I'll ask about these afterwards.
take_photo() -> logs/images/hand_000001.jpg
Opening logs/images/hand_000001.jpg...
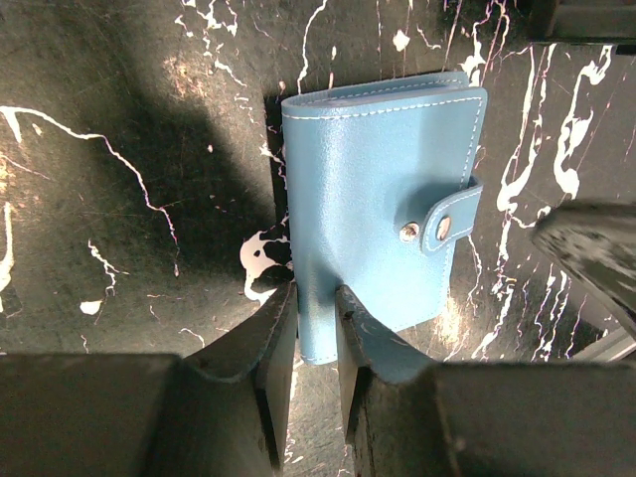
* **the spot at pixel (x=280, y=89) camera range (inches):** 4.8
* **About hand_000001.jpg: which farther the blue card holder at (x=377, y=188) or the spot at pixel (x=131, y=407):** blue card holder at (x=377, y=188)
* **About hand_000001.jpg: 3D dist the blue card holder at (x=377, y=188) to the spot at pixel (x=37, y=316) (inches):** 4.5
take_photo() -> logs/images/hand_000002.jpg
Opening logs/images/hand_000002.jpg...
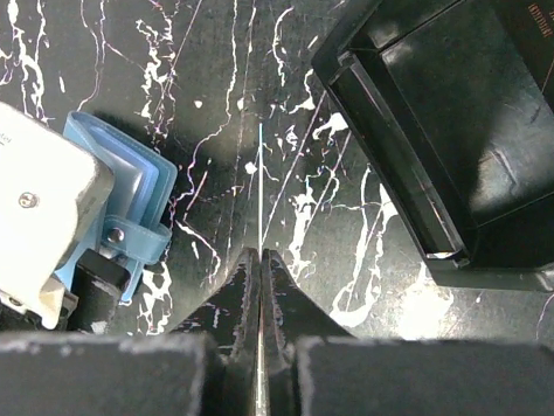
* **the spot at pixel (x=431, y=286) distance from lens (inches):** 9.5
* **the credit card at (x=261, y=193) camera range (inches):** 10.4
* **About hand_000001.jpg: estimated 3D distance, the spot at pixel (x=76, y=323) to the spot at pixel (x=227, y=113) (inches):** 3.3
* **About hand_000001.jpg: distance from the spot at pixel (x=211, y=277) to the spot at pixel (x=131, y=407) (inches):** 4.3
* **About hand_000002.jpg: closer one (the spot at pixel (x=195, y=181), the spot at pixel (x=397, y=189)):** spot at pixel (x=397, y=189)
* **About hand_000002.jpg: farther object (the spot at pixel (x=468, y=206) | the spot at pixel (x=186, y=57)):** spot at pixel (x=186, y=57)
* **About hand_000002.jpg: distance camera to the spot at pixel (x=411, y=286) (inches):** 9.6
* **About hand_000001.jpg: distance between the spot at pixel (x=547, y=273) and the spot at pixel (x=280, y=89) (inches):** 8.3
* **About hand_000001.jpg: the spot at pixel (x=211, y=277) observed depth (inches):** 5.5
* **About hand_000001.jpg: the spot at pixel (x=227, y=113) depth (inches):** 4.6
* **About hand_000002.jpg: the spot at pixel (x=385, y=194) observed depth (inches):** 9.4
